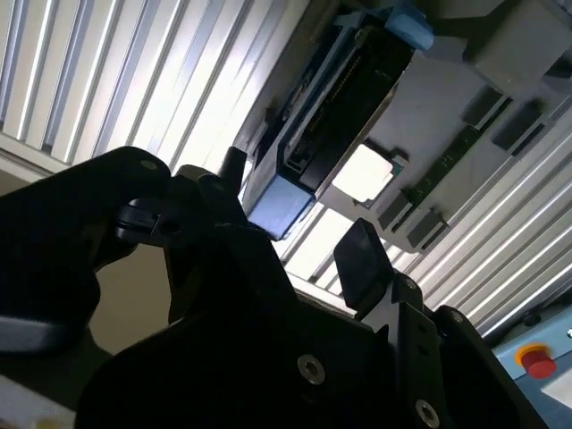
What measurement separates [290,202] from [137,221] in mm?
73

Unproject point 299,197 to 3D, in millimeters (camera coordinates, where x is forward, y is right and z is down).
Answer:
(151, 6, -7)

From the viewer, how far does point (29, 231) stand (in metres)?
0.067

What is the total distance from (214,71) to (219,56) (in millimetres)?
12

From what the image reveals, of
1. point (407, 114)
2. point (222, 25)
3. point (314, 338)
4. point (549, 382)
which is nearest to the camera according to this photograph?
point (314, 338)

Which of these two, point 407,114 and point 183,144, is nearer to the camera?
point 407,114

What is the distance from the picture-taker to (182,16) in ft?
0.838

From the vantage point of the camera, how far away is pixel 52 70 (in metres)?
0.274

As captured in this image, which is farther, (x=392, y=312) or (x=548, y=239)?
(x=548, y=239)

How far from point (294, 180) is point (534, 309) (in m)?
0.388

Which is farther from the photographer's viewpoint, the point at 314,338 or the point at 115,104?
the point at 115,104

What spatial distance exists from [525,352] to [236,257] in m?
0.424

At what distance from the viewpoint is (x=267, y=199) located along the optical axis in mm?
152

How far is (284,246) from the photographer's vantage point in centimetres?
35.1

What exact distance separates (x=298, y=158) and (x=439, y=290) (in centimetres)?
30.0

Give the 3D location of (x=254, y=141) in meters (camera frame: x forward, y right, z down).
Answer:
(0.285, -0.025, -0.058)

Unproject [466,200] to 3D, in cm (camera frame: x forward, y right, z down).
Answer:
(32.0, 16.4, -1.2)

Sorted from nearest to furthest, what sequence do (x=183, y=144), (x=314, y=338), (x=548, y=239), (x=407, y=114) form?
(x=314, y=338) → (x=407, y=114) → (x=183, y=144) → (x=548, y=239)

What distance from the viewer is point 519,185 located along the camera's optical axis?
32.0 cm

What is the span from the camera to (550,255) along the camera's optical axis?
35.8 cm

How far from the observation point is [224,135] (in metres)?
0.298

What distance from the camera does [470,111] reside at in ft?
0.907

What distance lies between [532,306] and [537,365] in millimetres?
64
